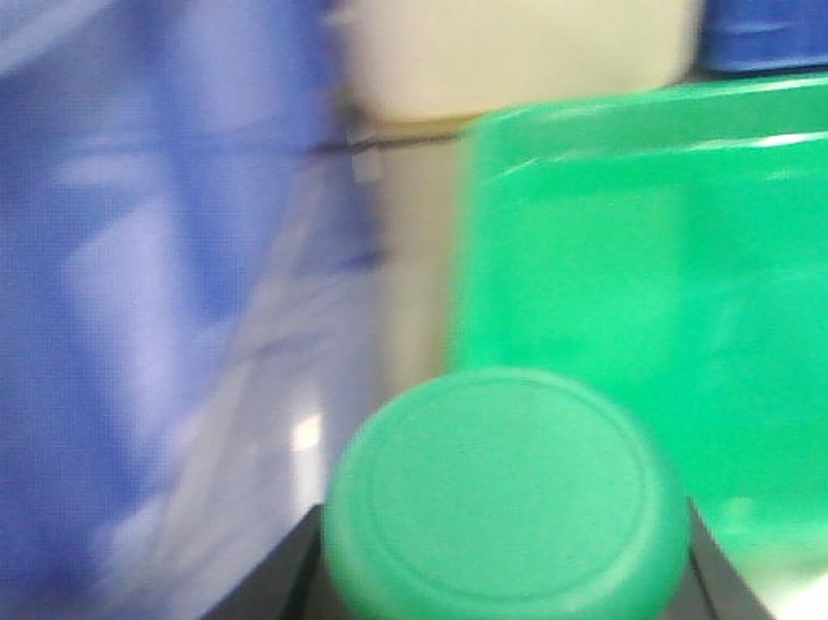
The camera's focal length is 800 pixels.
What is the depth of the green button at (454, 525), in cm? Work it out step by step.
True size ≈ 3.5 cm
Edge pixels: (324, 525), (687, 525)
Size in pixels = 687 - 324 = 363 px
Depth = focal length * true size / size in pixels = 800 * 3.5 / 363 = 7.7 cm
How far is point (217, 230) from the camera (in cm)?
33.8
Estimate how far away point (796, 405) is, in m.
0.308
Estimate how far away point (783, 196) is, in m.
0.435
